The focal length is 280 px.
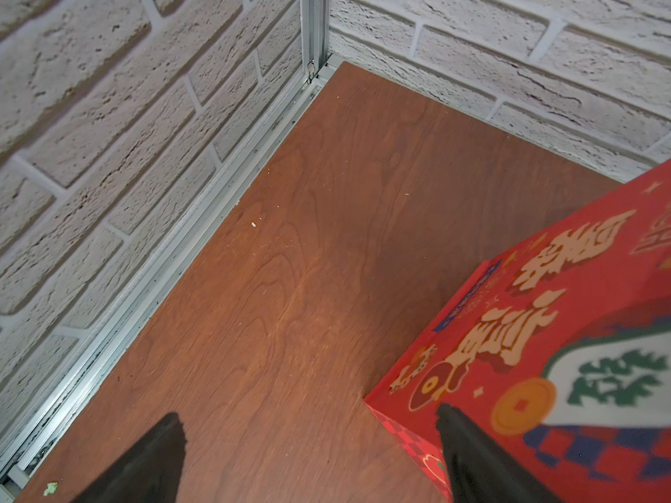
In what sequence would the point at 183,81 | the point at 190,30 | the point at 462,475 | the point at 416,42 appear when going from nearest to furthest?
the point at 462,475
the point at 190,30
the point at 183,81
the point at 416,42

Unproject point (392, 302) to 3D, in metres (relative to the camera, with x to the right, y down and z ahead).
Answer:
(0.064, 0.055, 0.329)

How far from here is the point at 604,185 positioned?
399 mm

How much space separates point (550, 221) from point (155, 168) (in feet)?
1.59

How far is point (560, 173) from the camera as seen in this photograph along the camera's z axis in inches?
15.86

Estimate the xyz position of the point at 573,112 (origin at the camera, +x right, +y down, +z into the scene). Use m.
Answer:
(0.307, -0.169, 0.391)

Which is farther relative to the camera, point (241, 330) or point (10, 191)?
point (241, 330)

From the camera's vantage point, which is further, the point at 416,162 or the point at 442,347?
the point at 416,162

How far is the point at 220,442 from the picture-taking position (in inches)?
10.62

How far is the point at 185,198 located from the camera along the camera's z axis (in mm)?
375

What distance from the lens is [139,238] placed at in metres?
0.33

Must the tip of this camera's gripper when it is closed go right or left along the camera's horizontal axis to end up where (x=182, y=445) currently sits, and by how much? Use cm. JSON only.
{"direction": "left", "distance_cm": 4.3}

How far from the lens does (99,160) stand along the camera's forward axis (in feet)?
0.81

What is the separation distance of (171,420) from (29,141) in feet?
0.79

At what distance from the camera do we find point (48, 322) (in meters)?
0.27

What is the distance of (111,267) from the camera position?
31.2 centimetres

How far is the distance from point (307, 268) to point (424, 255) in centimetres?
14.4

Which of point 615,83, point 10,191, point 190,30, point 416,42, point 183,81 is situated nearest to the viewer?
point 10,191

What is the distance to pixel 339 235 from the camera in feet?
1.16

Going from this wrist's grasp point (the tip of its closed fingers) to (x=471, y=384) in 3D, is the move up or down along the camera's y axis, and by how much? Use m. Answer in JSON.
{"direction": "down", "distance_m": 0.019}

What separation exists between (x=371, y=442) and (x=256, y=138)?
40.8 centimetres

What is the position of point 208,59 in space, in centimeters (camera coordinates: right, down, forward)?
(-14.2, -20.0, 30.7)

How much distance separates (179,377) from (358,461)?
0.20m

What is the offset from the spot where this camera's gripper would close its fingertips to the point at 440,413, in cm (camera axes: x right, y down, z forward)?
(4.1, -0.3, -0.1)

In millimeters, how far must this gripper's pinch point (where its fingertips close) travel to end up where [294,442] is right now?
223

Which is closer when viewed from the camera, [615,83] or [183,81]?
[183,81]

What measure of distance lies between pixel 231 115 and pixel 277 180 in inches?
4.36
